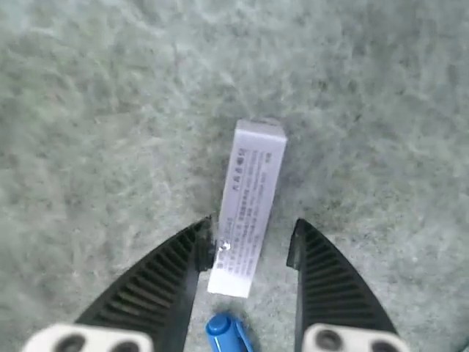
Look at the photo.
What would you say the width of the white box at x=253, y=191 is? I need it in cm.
1.7 cm
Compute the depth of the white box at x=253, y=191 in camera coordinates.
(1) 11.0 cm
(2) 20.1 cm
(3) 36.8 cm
1
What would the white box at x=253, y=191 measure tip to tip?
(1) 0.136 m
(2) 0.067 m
2
